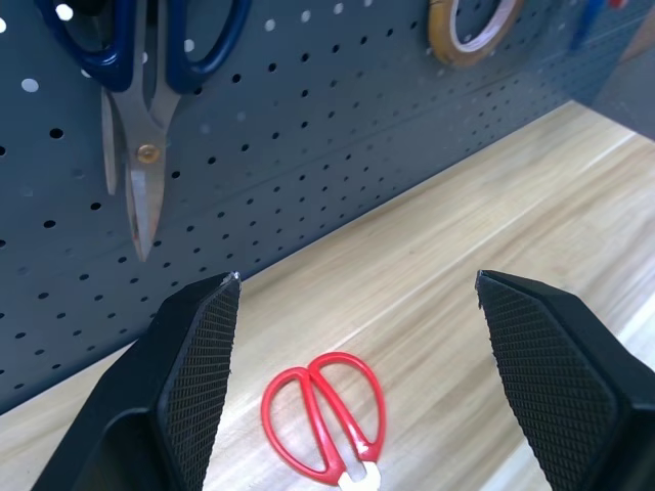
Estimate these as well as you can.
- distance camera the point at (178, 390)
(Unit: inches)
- approximately 2.5 inches
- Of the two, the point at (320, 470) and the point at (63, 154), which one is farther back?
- the point at (320, 470)
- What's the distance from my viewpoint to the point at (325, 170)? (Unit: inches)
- approximately 13.1 inches
